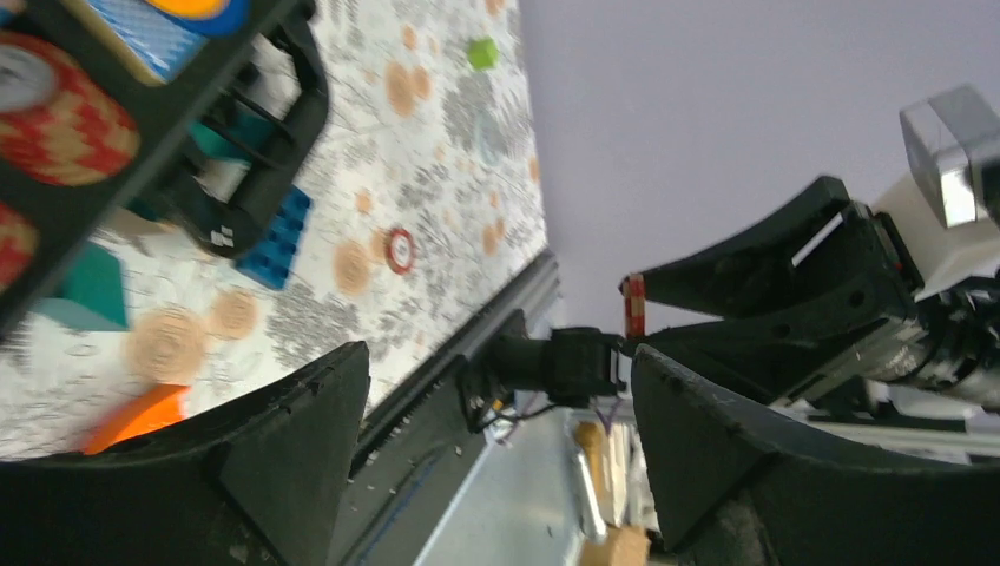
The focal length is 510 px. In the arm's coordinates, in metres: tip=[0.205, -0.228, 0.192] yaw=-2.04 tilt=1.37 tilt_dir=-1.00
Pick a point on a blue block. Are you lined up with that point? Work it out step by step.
Blue block: pixel (265, 264)
Where the gripper would land if lowered vertically: (106, 350)
Gap right in the picture ≈ 0.072 m
Gap up in the picture ≈ 0.050 m
Picture right, in the arm's axes = (cos(yaw), sin(yaw)) = (cos(-2.04), sin(-2.04)) = (-0.452, -0.892)
Picture up, in the arm's axes = (-sin(yaw), cos(yaw)) = (0.892, -0.452)
Move = gap right * picture right + gap up * picture up = 0.072 * (-0.452, -0.892) + 0.050 * (0.892, -0.452) = (0.012, -0.087) m
New position = tip + move = (0.205, -0.228) + (0.012, -0.087) = (0.217, -0.315) m
Length of the move = sqrt(0.012^2 + (-0.087)^2) = 0.088 m
Lined up (within 0.02 m)? 0.088 >= 0.02, so no
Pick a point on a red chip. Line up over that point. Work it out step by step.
Red chip: pixel (401, 250)
Where the gripper would land if lowered vertically: (106, 350)
Gap right in the picture ≈ 0.223 m
Gap up in the picture ≈ 0.088 m
Picture right, in the arm's axes = (cos(yaw), sin(yaw)) = (cos(-2.04), sin(-2.04)) = (-0.452, -0.892)
Picture up, in the arm's axes = (-sin(yaw), cos(yaw)) = (0.892, -0.452)
Move = gap right * picture right + gap up * picture up = 0.223 * (-0.452, -0.892) + 0.088 * (0.892, -0.452) = (-0.022, -0.239) m
New position = tip + move = (0.205, -0.228) + (-0.022, -0.239) = (0.183, -0.467) m
Length of the move = sqrt((-0.022)^2 + (-0.239)^2) = 0.240 m
Lined up before the move (within 0.02 m)? 0.240 >= 0.02, so no
